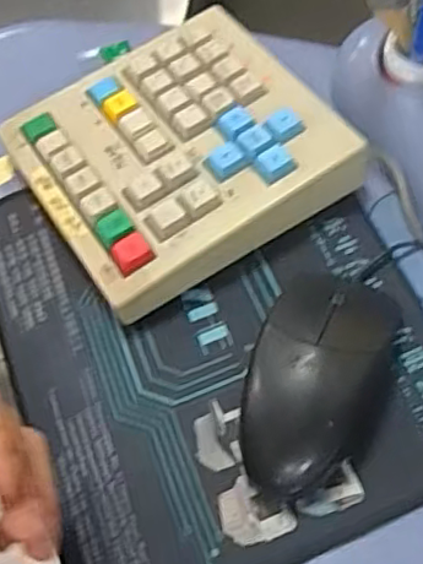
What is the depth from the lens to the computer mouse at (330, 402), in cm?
33.0
